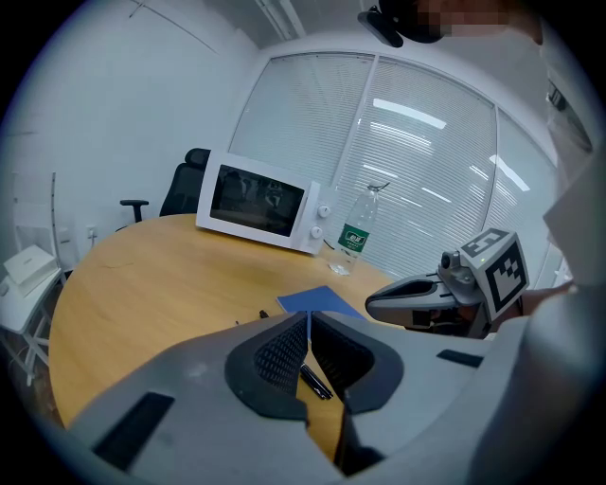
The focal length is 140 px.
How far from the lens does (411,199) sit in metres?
0.753

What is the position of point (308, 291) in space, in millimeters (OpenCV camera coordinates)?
(5, 109, 312)

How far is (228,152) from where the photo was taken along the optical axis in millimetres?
1157

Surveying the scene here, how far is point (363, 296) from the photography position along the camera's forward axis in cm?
36.4

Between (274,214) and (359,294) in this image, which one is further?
(274,214)

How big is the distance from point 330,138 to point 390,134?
1.329 ft

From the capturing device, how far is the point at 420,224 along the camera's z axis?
2.463ft

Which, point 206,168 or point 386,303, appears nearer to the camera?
point 386,303

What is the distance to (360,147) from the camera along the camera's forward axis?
80.7cm

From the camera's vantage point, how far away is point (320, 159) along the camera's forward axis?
0.911 m

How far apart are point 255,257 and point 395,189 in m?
0.885

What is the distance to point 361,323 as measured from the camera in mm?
82

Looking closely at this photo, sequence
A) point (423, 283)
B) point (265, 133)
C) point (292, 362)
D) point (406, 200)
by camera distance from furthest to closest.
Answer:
point (265, 133) → point (406, 200) → point (423, 283) → point (292, 362)

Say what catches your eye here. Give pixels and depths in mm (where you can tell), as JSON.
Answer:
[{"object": "black pen", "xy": [317, 381]}, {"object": "white microwave", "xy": [259, 200], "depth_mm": 417}]

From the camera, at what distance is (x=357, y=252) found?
0.446m

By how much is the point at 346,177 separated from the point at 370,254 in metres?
0.526

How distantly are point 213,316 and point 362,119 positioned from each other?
1232 millimetres

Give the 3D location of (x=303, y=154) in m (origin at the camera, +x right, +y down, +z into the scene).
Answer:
(-0.018, -0.641, 0.945)
